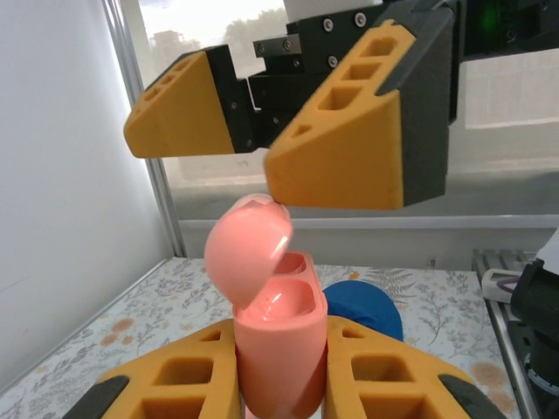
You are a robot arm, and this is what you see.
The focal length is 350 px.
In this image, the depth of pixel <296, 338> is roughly 7 cm.
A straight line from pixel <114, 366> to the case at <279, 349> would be 59 cm long.
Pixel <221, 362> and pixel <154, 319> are 65 cm apart.
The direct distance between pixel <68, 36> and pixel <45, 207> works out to 35 cm.
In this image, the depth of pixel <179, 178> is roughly 95 cm.
